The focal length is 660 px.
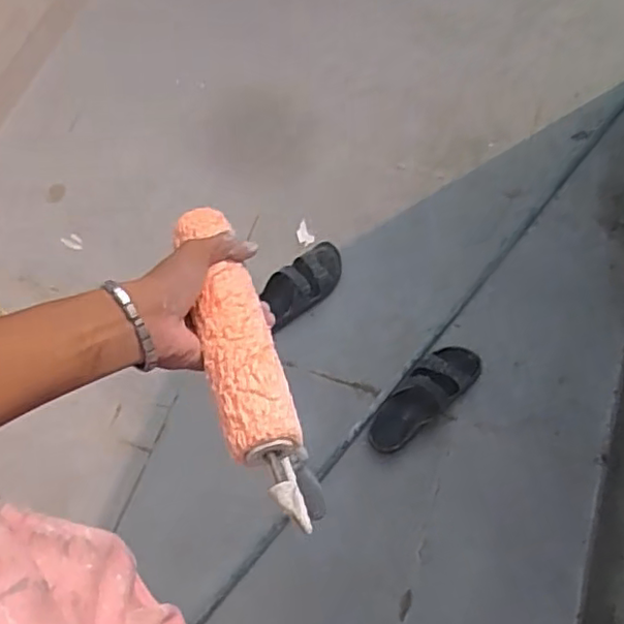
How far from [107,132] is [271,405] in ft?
4.874

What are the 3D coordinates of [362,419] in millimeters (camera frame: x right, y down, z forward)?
(106, 227, 1396)

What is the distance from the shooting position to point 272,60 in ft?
6.392

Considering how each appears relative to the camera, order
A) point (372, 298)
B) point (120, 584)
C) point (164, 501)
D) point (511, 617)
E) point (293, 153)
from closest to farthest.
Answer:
point (120, 584)
point (511, 617)
point (164, 501)
point (372, 298)
point (293, 153)

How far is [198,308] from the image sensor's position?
1.732ft

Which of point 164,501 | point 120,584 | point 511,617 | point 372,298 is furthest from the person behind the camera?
point 372,298

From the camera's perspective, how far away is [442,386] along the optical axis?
4.555 feet

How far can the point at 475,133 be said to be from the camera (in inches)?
67.45

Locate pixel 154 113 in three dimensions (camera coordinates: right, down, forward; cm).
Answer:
(-43.8, -55.2, 184.2)

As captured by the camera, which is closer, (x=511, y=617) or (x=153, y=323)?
(x=153, y=323)

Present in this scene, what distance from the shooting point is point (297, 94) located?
1873mm

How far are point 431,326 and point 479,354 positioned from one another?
123 millimetres

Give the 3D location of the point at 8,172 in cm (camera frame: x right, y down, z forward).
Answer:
(-76.8, -35.5, 168.0)

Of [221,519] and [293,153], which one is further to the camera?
[293,153]

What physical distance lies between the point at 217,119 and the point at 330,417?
3.011 ft

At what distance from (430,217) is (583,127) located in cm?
53.0

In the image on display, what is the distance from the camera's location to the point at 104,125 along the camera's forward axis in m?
1.769

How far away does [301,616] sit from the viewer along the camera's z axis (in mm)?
1266

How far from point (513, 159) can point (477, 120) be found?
139 millimetres

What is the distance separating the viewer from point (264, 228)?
1.635 m

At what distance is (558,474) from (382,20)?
4.643 ft

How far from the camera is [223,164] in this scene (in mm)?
1746

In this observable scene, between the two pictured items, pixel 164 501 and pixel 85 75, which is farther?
pixel 85 75
